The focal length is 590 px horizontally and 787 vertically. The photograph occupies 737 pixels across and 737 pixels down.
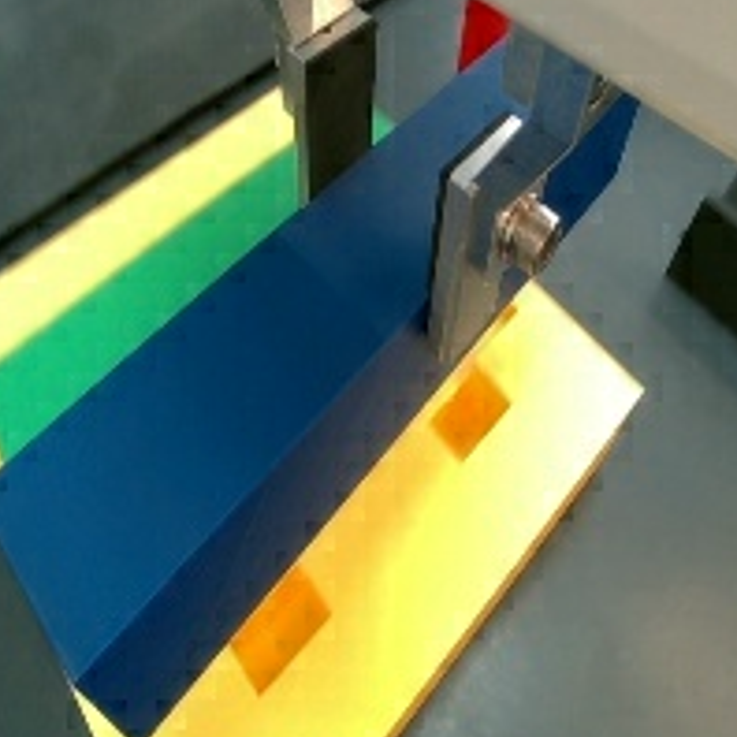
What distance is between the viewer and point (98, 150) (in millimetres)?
366

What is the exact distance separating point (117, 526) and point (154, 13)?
0.352 m

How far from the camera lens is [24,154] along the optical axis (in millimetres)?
344

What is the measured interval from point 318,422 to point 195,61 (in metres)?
0.343

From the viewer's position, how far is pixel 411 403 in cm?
14.8

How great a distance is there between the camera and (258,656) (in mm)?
202

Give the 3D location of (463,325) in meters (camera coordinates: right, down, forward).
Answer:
(0.021, -0.007, 0.127)

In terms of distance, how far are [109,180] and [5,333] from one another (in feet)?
0.475

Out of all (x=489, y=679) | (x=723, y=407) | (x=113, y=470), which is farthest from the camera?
(x=723, y=407)

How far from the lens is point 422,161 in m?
0.151

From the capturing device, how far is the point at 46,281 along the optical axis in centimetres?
26.8

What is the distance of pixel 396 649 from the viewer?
205mm

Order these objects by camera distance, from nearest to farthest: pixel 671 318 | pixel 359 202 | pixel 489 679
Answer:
pixel 359 202, pixel 489 679, pixel 671 318

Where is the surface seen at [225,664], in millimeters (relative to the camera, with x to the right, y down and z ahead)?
(-50, 77, 200)

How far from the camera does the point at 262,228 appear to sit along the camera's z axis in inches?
9.89

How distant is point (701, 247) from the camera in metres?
0.335

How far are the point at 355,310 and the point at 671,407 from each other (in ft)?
0.831

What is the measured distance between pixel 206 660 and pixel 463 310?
7.7 centimetres

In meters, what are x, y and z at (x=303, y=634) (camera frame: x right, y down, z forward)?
(-0.023, 0.071, 0.206)

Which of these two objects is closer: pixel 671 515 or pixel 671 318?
pixel 671 515

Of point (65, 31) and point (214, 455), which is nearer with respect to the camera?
point (214, 455)

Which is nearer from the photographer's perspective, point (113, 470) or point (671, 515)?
point (113, 470)

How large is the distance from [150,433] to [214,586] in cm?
2.5
